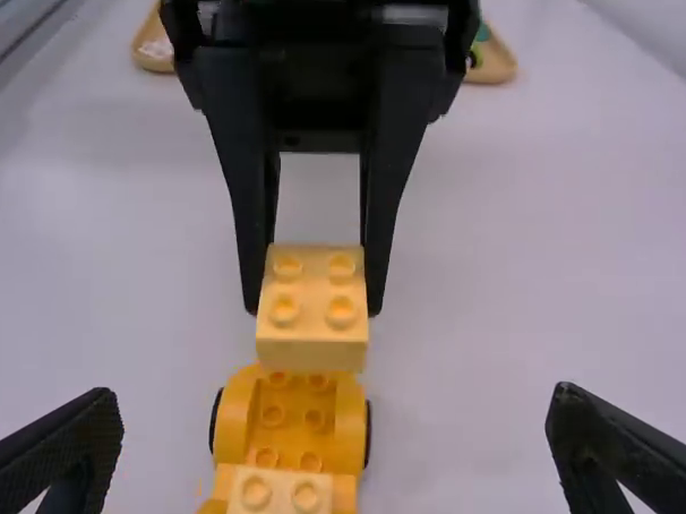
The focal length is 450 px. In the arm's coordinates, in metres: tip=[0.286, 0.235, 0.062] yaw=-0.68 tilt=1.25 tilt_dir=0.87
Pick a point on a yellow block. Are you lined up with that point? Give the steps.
Yellow block: at (311, 327)
Spot straight below the gripper: (318, 501)
Offset right in the image ≈ -0.004 m
Offset up in the image ≈ 0.032 m
Image right, in the arm's axes = (cos(yaw), sin(yaw)) = (cos(-0.68), sin(-0.68)) = (0.778, -0.629)
Image up, in the arm's axes = (-sin(yaw), cos(yaw)) = (0.629, 0.778)
Move = offset right × image right + offset up × image up = -0.004 × (0.778, -0.629) + 0.032 × (0.629, 0.778) = (0.017, 0.027) m
Target = tip + move = (0.286, 0.235) + (0.017, 0.027) = (0.303, 0.262) m
Distance to move = √(0.017² + 0.027²) = 0.032 m
Lined up (within 0.02 m)? 0.032 ≥ 0.02, so no
